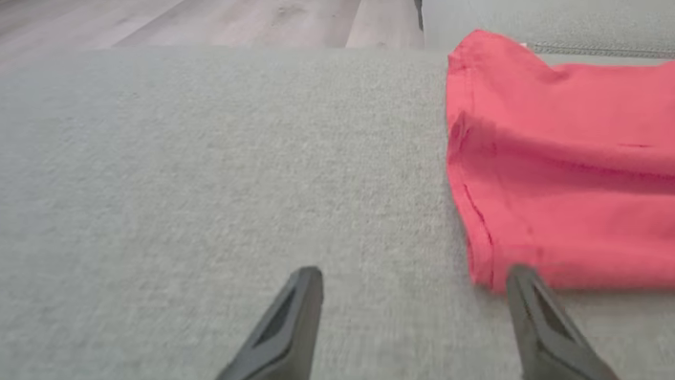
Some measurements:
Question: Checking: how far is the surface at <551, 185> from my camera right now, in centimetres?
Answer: 19.3 centimetres

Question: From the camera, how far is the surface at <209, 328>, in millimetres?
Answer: 162 millimetres

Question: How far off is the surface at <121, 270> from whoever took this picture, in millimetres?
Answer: 187 millimetres

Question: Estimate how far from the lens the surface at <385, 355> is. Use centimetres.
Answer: 14.6 centimetres

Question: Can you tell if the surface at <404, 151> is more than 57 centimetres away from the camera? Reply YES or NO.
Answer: NO

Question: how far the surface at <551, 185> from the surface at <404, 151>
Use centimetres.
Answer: 7.6 centimetres

